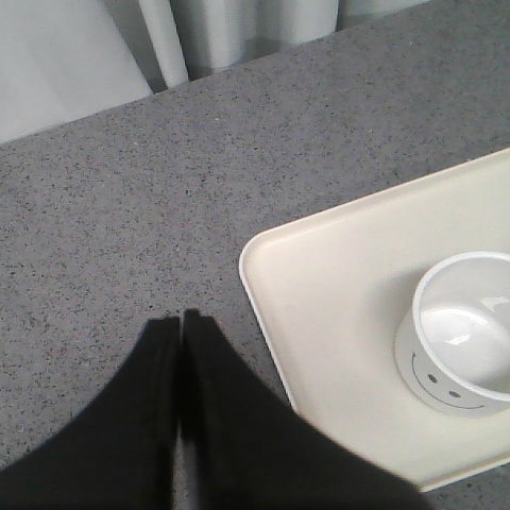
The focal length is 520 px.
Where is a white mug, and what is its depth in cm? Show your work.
Location: (457, 342)
Edges: (457, 255), (457, 414)
Size in pixels = 414 − 255 = 159 px
True size ≈ 10.9 cm
Distance = focal length × true size / size in pixels = 520 × 10.9 / 159 = 35.6 cm
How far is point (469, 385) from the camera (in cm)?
30.0
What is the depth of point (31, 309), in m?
0.47
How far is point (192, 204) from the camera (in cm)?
49.5
